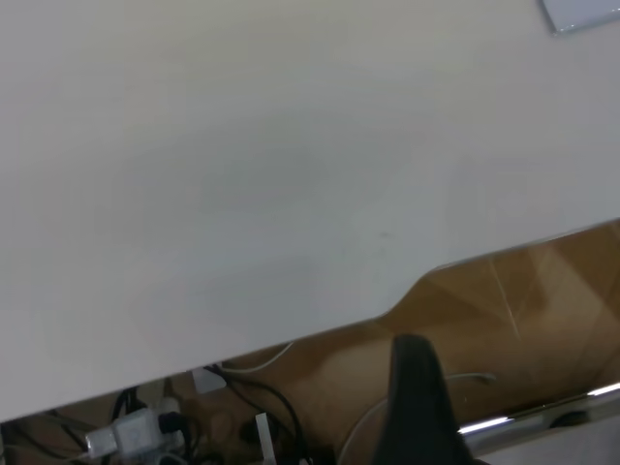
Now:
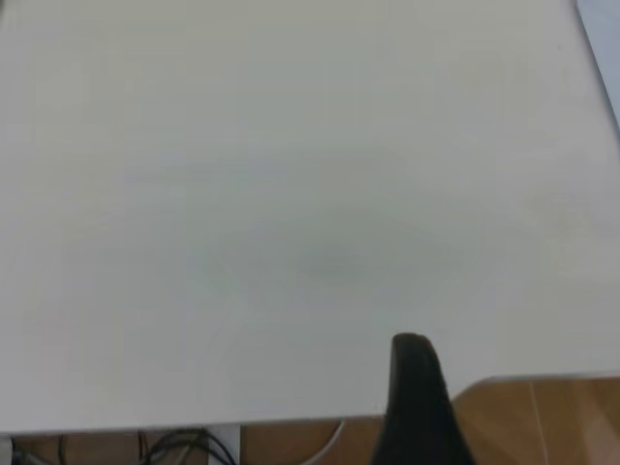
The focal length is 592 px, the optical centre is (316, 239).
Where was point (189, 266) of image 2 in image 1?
[112, 222]
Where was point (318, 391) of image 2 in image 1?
[275, 320]
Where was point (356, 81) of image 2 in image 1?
out of view
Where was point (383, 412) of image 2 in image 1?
[341, 325]
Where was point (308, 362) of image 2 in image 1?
[259, 294]
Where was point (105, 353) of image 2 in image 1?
[48, 330]
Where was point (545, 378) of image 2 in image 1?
[491, 256]
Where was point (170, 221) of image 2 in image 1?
[78, 176]
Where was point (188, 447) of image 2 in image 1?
hidden
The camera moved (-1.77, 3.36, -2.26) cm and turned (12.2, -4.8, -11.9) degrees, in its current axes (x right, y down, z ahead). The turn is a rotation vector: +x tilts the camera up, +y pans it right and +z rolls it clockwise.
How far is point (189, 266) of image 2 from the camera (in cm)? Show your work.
In image 1: (112, 222)
Lens distortion: small
Corrected for the turn = (112, 222) rotated by (-12.2, 4.8, 11.9) degrees = (159, 311)
Parallax in y = 311 - 266 = 45 px
Pixels from centre = 311 - 239 = 72 px
Depth = (focal length * move down - pixels from centre * move ahead) / parallax = (592 * 3.36 - 72 * (-2.26)) / 45 = (1989.12 - (-162.72)) / 45 = 2151.84 / 45 = 47.8 cm
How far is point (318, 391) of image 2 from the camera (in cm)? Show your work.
In image 1: (275, 320)
Lens distortion: small
Corrected for the turn = (275, 320) rotated by (-12.2, 4.8, 11.9) degrees = (294, 447)
Parallax in y = 447 - 391 = 56 px
Pixels from centre = 447 - 239 = 208 px
Depth = (focal length * move down - pixels from centre * move ahead) / parallax = (592 * 3.36 - 208 * (-2.26)) / 56 = (1989.12 - (-470.08)) / 56 = 2459.2 / 56 = 43.9 cm
